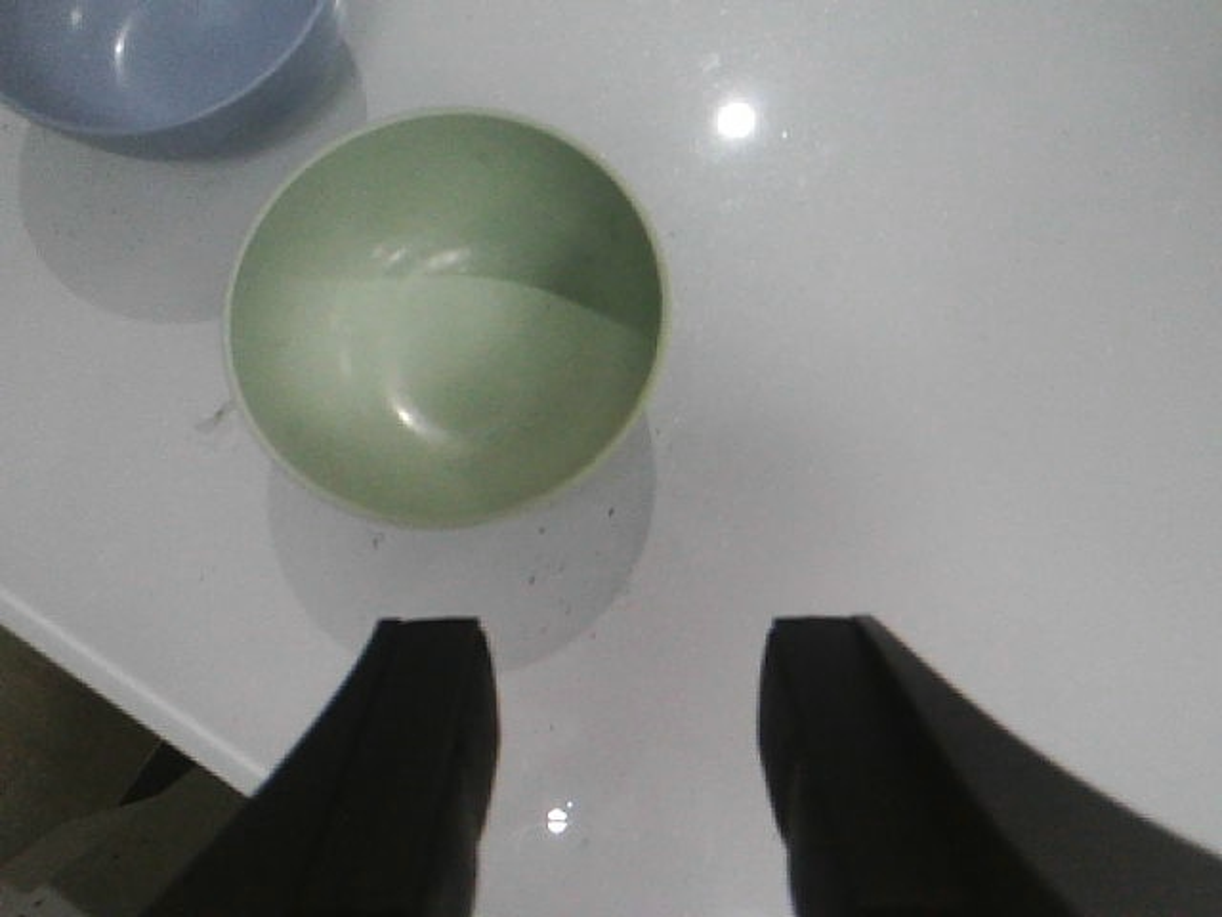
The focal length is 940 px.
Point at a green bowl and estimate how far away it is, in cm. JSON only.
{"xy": [447, 310], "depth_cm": 33.3}
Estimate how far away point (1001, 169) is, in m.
0.347
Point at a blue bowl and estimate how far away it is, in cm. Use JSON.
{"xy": [163, 77], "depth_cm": 37.1}
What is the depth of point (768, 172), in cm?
35.1
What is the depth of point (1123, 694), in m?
0.308
